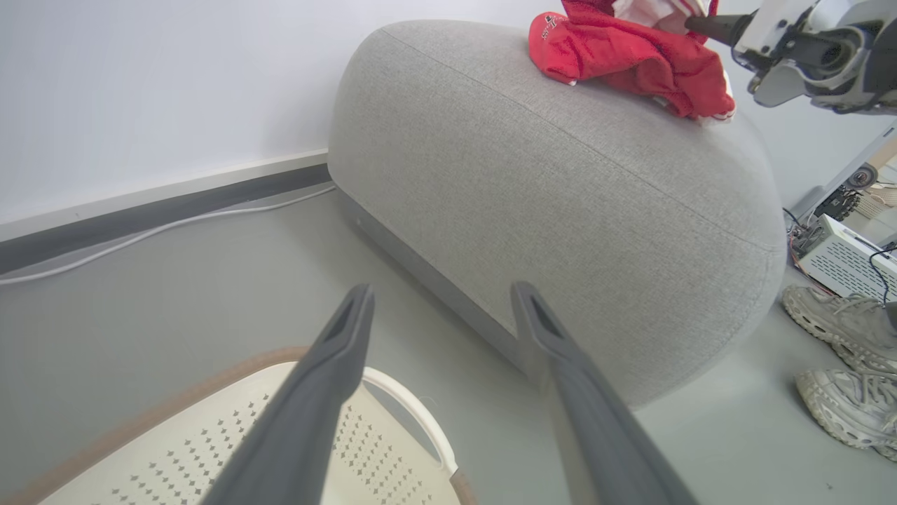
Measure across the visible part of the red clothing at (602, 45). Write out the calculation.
Actual size ≈ 21.9 cm
Endpoints: (531, 24), (725, 81)
Apparent size = √((725 − 531)² + (81 − 24)²) = 202 px
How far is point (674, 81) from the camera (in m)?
0.355
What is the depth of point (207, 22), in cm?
40.7
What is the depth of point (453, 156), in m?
0.378
